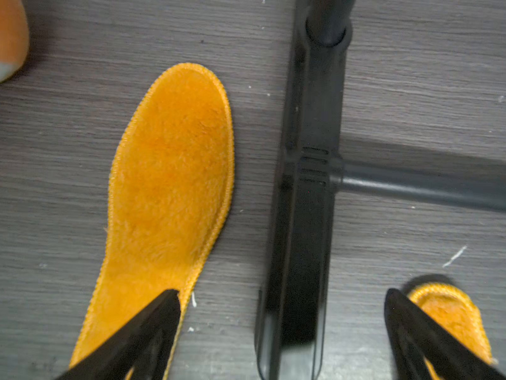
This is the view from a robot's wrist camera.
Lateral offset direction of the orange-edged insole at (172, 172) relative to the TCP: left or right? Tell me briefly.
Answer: From what I can see, left.
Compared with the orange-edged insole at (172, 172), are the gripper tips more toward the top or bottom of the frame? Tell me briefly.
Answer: The gripper tips are nearer the bottom of the frame than the orange-edged insole at (172, 172).
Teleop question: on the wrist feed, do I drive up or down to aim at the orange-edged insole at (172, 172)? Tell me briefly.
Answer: Should be up.
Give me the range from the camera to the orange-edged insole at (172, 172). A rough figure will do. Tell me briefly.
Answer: Somewhere near 142 millimetres.
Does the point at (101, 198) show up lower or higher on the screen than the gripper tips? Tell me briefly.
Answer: In the camera image, the point at (101, 198) appears higher than the gripper tips.
